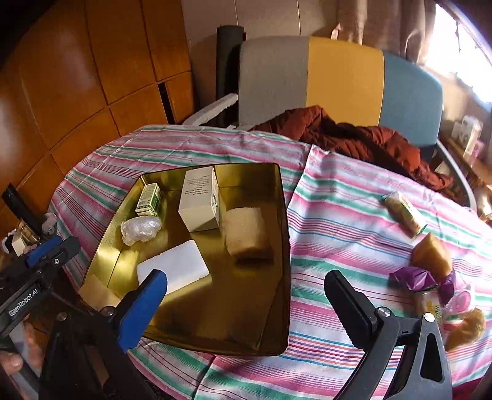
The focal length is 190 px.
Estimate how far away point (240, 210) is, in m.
0.266
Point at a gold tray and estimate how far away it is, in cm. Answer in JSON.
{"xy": [234, 311], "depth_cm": 21.1}
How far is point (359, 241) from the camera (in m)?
0.251
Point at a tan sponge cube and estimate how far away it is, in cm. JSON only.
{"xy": [243, 225], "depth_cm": 24.7}
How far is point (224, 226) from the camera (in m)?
0.254
